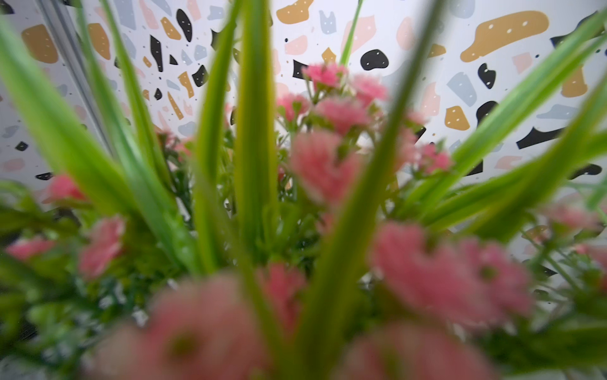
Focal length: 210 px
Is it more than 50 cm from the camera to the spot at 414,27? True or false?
false
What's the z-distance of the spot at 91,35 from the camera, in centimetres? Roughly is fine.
44 cm
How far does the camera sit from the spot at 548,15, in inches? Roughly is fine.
9 in
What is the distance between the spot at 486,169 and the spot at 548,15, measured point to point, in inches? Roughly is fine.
7 in
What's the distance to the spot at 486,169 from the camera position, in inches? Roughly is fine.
13 in
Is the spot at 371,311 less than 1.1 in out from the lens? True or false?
false
